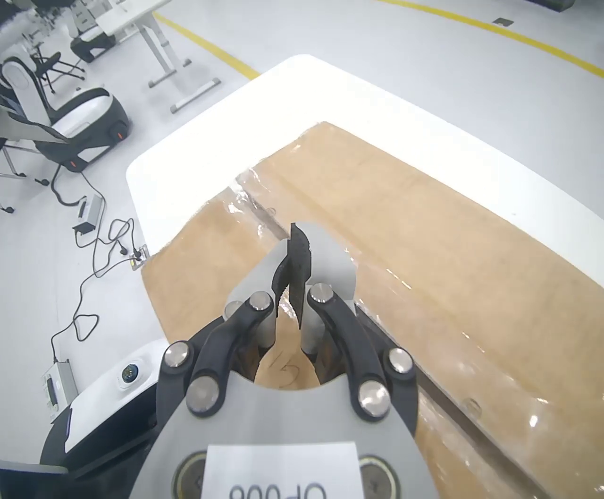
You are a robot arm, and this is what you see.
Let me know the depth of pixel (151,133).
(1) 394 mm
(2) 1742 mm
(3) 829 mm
(2)
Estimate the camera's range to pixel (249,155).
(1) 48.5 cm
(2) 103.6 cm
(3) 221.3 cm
(1)
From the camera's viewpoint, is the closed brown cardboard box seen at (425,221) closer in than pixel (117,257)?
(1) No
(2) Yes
(2)
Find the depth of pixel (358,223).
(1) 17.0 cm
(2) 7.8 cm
(1)
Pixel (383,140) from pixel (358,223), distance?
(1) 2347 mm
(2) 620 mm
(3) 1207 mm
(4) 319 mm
(4)
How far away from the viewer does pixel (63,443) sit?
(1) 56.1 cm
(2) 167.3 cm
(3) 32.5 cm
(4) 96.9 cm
(1)
